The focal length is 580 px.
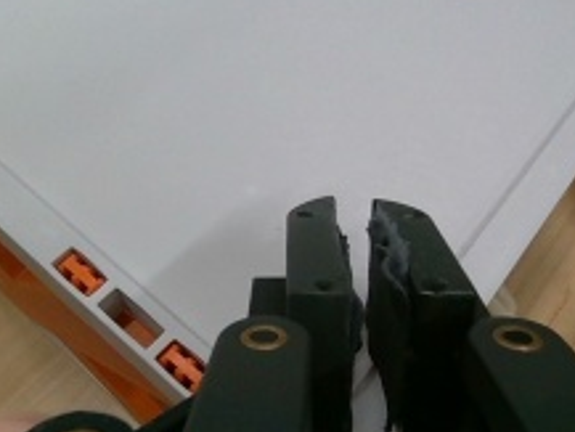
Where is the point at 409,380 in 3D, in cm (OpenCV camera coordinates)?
(1.7, 2.3, 7.9)

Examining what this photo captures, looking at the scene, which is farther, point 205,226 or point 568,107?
point 568,107

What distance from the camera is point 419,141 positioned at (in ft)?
0.385

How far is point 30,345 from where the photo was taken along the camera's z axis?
26.7 centimetres

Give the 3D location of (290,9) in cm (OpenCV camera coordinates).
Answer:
(0.1, -4.9, 13.9)

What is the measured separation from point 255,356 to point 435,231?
38 mm

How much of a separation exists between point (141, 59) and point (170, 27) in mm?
13

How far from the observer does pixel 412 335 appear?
3.05 inches

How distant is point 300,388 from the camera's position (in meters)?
0.063

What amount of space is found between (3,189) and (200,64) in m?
0.048

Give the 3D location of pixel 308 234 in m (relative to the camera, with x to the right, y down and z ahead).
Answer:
(0.003, 0.003, 0.090)

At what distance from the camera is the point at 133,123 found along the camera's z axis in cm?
10.9

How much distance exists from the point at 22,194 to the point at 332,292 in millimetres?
55

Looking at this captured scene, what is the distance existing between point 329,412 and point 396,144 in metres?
0.058

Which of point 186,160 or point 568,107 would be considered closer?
point 186,160

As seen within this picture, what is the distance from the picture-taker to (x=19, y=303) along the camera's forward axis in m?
0.252

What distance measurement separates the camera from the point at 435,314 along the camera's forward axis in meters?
0.076

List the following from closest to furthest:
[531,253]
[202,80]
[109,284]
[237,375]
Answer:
[237,375]
[109,284]
[202,80]
[531,253]

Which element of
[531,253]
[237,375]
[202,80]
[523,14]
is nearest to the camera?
[237,375]

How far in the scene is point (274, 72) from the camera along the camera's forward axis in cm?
12.4

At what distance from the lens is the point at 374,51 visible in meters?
0.134

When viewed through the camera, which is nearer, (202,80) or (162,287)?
(162,287)
